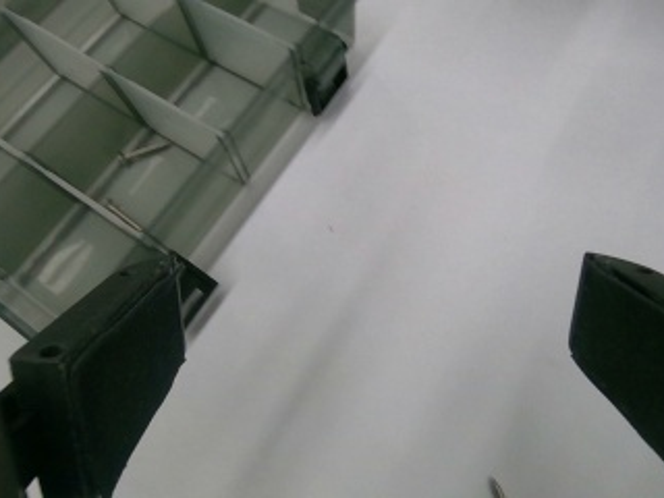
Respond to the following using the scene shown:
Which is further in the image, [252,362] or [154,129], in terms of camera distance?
[154,129]

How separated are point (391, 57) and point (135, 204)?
0.471 ft

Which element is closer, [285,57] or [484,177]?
[285,57]

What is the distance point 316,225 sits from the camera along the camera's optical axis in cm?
19.8

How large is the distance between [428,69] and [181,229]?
14.2 centimetres

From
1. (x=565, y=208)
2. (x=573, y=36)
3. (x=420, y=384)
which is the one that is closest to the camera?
(x=420, y=384)

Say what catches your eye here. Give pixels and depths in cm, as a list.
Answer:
- box wall [46,258]: 19.8 cm

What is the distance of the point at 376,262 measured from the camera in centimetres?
19.1

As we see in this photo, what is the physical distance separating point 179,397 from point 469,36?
8.59 inches

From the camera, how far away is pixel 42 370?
5.7 cm

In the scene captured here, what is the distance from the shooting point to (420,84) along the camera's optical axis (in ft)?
0.721

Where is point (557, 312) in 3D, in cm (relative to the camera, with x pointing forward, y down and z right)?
(18.1, 2.6, 9.1)

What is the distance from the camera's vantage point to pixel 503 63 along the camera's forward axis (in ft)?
0.727

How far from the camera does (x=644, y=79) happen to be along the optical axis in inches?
8.46

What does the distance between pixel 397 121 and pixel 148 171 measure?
0.393ft

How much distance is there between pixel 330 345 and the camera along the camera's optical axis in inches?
7.12

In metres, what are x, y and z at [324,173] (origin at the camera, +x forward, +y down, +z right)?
(0.207, -0.035, -0.003)

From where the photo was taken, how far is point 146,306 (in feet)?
0.250
